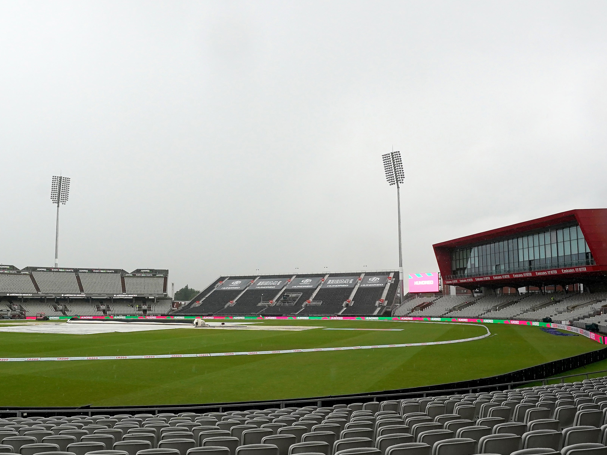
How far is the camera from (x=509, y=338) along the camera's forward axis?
4393 cm

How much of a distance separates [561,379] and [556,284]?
67.8 metres

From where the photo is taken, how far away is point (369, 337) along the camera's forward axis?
4532 centimetres

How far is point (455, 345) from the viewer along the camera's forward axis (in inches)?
1466

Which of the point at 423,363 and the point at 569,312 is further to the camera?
the point at 569,312

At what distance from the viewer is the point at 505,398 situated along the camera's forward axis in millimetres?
12460

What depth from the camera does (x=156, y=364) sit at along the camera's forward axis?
27.2 meters

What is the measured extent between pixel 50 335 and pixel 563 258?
63421 mm

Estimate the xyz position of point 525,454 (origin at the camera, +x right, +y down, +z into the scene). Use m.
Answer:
(2.00, 2.09, 4.97)

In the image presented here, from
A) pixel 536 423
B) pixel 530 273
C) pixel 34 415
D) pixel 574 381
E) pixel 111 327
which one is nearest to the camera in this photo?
pixel 536 423

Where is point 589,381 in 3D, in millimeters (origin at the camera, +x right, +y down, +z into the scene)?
(8854, 4889, 17464)

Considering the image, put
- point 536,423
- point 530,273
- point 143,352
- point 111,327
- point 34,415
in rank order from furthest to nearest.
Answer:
point 530,273 > point 111,327 > point 143,352 > point 34,415 > point 536,423

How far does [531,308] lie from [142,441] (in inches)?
3079

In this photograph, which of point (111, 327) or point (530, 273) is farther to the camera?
point (530, 273)

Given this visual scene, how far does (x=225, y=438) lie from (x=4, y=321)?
80281 mm

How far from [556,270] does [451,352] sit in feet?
156

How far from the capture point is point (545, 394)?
1292 centimetres

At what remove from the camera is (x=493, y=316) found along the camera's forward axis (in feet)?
257

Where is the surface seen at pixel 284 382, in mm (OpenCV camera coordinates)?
(-836, 6462, 21828)

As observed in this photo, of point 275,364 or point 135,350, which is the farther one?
point 135,350

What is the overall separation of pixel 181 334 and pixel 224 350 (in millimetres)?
16011

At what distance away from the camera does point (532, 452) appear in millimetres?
4966

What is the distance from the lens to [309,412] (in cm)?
1223
